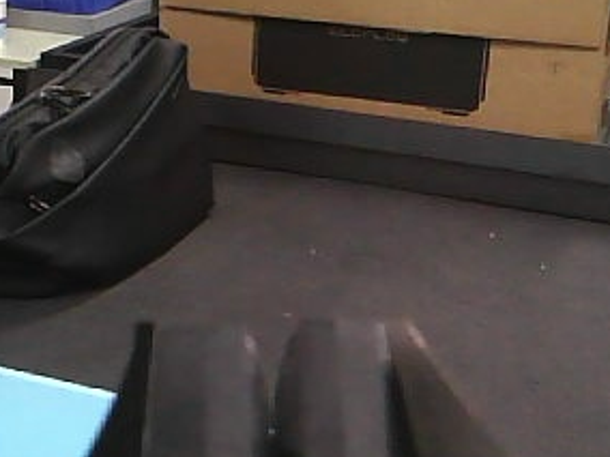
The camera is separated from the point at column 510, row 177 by 1.059 m.
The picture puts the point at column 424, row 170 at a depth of 1.091 m.
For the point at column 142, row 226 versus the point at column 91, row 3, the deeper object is the point at column 91, row 3.
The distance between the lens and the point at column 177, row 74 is 1.001 m.
